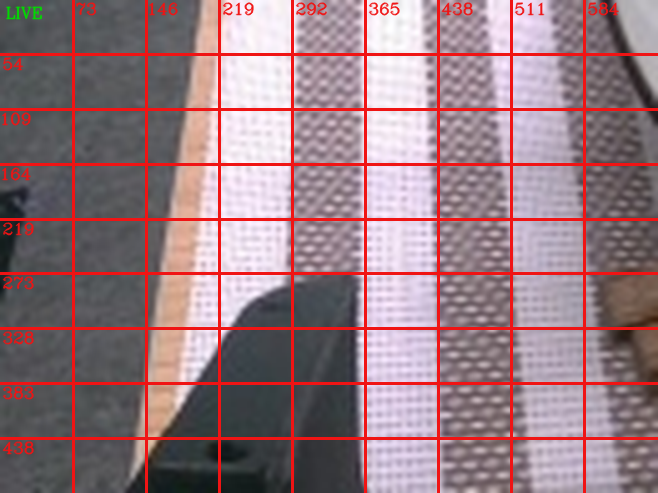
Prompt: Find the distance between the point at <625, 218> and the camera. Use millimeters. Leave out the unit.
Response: 161

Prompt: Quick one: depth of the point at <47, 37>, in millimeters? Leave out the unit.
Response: 1222

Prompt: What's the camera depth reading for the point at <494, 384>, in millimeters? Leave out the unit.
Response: 148

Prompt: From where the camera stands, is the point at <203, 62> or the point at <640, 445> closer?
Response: point at <640, 445>

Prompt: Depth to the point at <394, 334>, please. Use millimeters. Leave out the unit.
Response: 156

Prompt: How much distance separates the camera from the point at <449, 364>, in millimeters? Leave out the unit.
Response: 151

